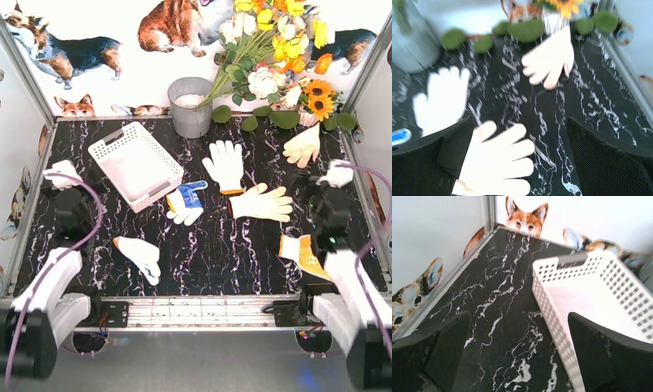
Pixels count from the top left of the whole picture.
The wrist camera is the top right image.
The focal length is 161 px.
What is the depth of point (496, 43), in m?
0.51
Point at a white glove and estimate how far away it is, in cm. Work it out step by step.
Pixel: (443, 98)
Edge pixels: (412, 109), (467, 89)
Span in pixels = sqrt((467 - 412)**2 + (109 - 89)**2) = 59 px
True span ~ 14.9 cm
Distance = focal length * true span / span in pixels = 161 * 14.9 / 59 = 40.7 cm
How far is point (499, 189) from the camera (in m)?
0.28
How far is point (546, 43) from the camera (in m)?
0.42
